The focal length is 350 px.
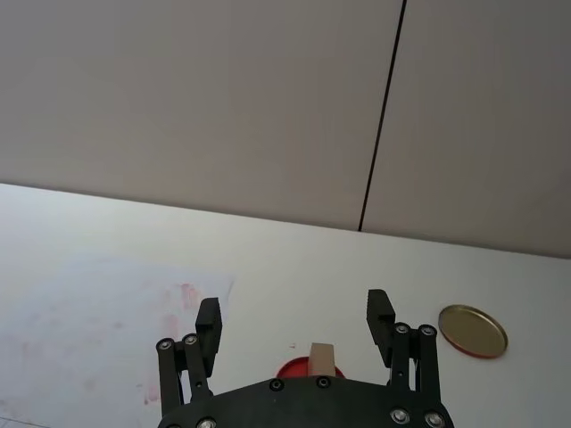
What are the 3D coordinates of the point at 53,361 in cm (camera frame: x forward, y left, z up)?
(32.8, 22.2, -14.0)

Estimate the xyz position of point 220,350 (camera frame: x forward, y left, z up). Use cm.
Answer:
(35.4, 6.7, -13.9)

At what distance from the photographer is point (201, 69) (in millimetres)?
470

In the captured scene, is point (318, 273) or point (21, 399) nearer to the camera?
point (21, 399)

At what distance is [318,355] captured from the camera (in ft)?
0.998

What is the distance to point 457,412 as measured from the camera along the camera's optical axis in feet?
1.017

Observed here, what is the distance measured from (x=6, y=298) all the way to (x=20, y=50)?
1.137 feet

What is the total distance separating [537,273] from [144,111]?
1.977 ft

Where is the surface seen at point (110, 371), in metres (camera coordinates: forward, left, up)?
(0.324, 0.165, -0.147)

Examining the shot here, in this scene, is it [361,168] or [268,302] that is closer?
[268,302]

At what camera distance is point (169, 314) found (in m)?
0.383

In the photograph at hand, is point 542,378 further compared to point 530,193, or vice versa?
point 530,193

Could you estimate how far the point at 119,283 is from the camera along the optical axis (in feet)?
1.370

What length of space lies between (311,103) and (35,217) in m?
0.436

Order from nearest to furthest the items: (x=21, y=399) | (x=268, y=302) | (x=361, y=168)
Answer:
(x=21, y=399) → (x=268, y=302) → (x=361, y=168)

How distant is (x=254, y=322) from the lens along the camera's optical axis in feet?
1.261

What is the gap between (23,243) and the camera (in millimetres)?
462

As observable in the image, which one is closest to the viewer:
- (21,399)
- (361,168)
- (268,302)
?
(21,399)

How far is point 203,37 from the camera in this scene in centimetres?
45.1

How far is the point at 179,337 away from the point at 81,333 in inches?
3.96

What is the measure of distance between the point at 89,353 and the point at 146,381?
6.9cm

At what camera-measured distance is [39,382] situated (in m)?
0.311

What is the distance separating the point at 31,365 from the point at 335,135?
42.5 cm
